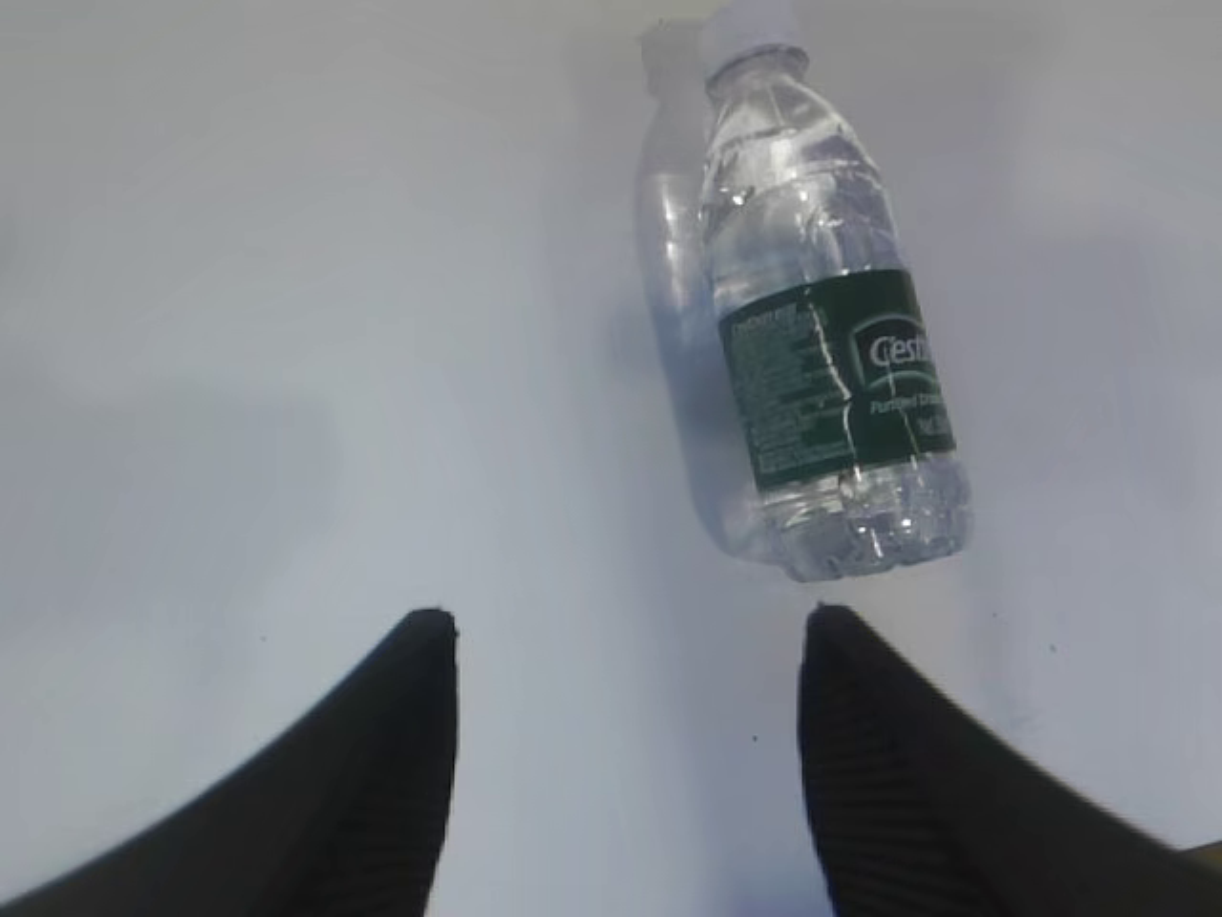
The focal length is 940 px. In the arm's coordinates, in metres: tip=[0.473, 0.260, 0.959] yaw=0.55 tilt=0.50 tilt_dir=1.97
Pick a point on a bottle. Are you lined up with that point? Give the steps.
Bottle: pixel (837, 392)
Going straight down, the gripper lands at: (574, 595)
Offset right in the image ≈ 0.070 m
Offset up in the image ≈ 0.058 m
Image right, in the arm's axes = (cos(yaw), sin(yaw)) = (cos(0.55), sin(0.55)) = (0.853, 0.523)
Image up, in the arm's axes = (-sin(yaw), cos(yaw)) = (-0.523, 0.853)
Move = offset right × image right + offset up × image up = 0.070 × (0.853, 0.523) + 0.058 × (-0.523, 0.853) = (0.029, 0.086) m
New position = tip + move = (0.473, 0.260) + (0.029, 0.086) = (0.502, 0.346) m
Length of the move = √(0.029² + 0.086²) = 0.091 m
Lined up (within 0.02 m)? 0.091 ≥ 0.02, so no
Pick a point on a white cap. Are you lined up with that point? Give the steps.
White cap: pixel (728, 33)
Going straight down, the gripper lands at: (574, 595)
Offset right in the image ≈ 0.045 m
Offset up in the image ≈ 0.172 m
Image right, in the arm's axes = (cos(yaw), sin(yaw)) = (cos(0.55), sin(0.55)) = (0.853, 0.523)
Image up, in the arm's axes = (-sin(yaw), cos(yaw)) = (-0.523, 0.853)
Move = offset right × image right + offset up × image up = 0.045 × (0.853, 0.523) + 0.172 × (-0.523, 0.853) = (-0.052, 0.170) m
New position = tip + move = (0.473, 0.260) + (-0.052, 0.170) = (0.421, 0.430) m
Length of the move = √((-0.052)² + 0.170²) = 0.178 m
Lined up (within 0.02 m)? 0.178 ≥ 0.02, so no
